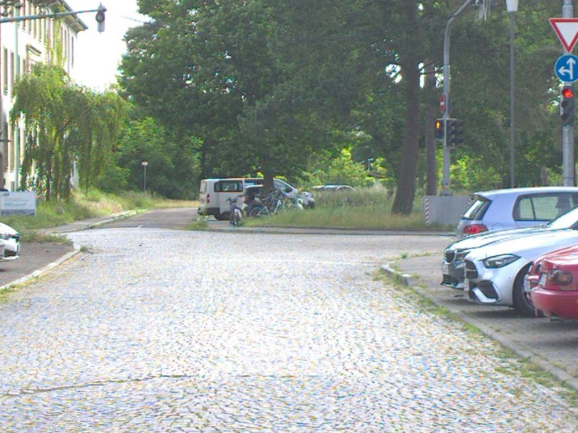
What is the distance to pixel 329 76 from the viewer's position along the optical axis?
7230cm

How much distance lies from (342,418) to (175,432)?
1416 mm

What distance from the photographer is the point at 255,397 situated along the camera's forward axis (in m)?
15.0

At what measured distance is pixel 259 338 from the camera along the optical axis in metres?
20.6

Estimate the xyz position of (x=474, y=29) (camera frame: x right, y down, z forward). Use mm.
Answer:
(6042, -6063, 70117)

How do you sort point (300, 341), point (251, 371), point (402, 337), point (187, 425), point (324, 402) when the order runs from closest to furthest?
1. point (187, 425)
2. point (324, 402)
3. point (251, 371)
4. point (300, 341)
5. point (402, 337)

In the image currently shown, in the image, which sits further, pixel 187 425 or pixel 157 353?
pixel 157 353

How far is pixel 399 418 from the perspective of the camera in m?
14.0

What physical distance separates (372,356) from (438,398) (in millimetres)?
3439

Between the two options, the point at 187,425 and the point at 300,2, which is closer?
the point at 187,425

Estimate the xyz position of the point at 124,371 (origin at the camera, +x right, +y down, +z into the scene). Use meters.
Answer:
(-1.31, 1.24, 17.17)

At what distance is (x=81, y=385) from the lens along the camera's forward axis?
634 inches

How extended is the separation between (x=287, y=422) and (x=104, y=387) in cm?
287

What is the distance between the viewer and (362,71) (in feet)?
236

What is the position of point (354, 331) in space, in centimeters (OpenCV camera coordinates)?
(67, 117, 2193)

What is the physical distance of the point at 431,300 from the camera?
28993 mm

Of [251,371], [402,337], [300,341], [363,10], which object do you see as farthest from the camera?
[363,10]

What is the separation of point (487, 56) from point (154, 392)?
55.4 m

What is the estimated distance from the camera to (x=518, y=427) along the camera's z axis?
546 inches

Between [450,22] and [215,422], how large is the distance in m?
58.4

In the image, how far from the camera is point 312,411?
46.6 feet

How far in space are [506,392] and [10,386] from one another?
3715 mm

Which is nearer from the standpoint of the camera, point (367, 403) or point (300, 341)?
point (367, 403)
